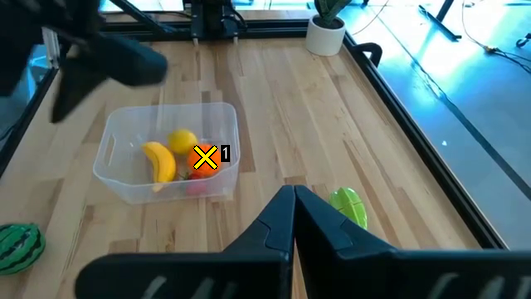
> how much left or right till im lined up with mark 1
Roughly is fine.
Should be 11 cm left.
